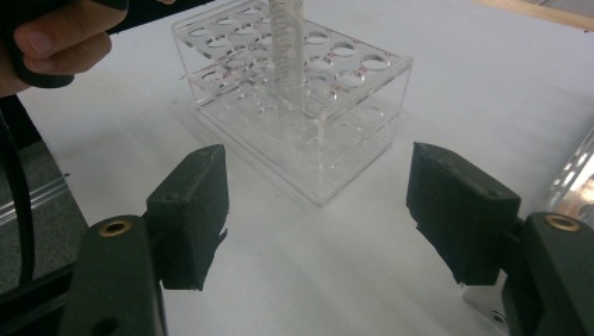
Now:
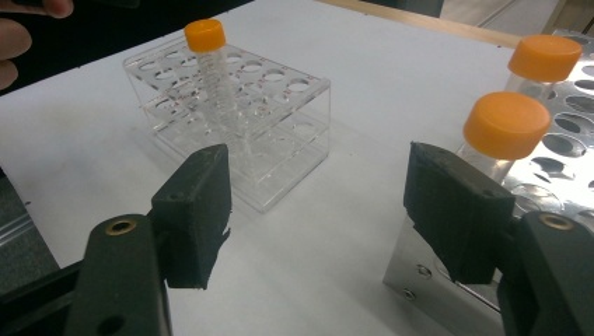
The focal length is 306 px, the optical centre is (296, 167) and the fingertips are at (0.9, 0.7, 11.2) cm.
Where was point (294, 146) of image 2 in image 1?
[361, 133]
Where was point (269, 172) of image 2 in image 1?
[329, 161]
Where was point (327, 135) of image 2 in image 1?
[395, 122]
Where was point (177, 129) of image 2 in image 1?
[225, 105]
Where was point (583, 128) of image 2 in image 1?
out of view
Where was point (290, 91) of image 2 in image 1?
[366, 69]
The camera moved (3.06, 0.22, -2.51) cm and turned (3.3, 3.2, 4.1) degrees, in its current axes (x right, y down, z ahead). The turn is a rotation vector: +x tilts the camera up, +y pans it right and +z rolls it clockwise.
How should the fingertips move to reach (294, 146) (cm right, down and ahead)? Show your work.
In image 1: (361, 133)
Lens distortion: small
Without the rotation = (361, 133) rotated by (-3.3, -3.2, -4.1) degrees = (341, 147)
Disparity in x = 341 − 294 = 47 px
Pixels from centre = 341 − 296 = 45 px
Depth = (focal length × move right − pixels from centre × move ahead) ÷ disparity = (306 × 3.06 − 45 × (-2.51)) ÷ 47 = (936.36 − (-112.95)) ÷ 47 = 1049.31 ÷ 47 = 22.3 cm
Right of the camera = (x − centre x) × depth ÷ focal length = (294 − 296) × 22.3 ÷ 306 = -0.1 cm
Down from the camera = (y − centre y) × depth ÷ focal length = (146 − 167) × 22.3 ÷ 306 = -1.5 cm
Offset = (right, down, depth) − fingertips = (-0.1, -1.5, 22.3) − (0.9, 0.7, 11.2) = (-1.0, -2.2, 11.1) cm
Between the fingers? no
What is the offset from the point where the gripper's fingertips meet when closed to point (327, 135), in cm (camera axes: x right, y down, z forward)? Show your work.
In image 1: (395, 122)
Lens distortion: small
Without the rotation = (395, 122) rotated by (-3.3, -3.2, -4.1) degrees = (373, 134)
Disparity in x = 373 − 327 = 46 px
Pixels from centre = 373 − 296 = 77 px
Depth = (focal length × move right − pixels from centre × move ahead) ÷ disparity = (306 × 3.06 − 77 × (-2.51)) ÷ 46 = (936.36 − (-193.27)) ÷ 46 = 1129.63 ÷ 46 = 24.6 cm
Right of the camera = (x − centre x) × depth ÷ focal length = (327 − 296) × 24.6 ÷ 306 = 2.5 cm
Down from the camera = (y − centre y) × depth ÷ focal length = (135 − 167) × 24.6 ÷ 306 = -2.6 cm
Offset = (right, down, depth) − fingertips = (2.5, -2.6, 24.6) − (0.9, 0.7, 11.2) = (1.6, -3.3, 13.4) cm
Between the fingers? no
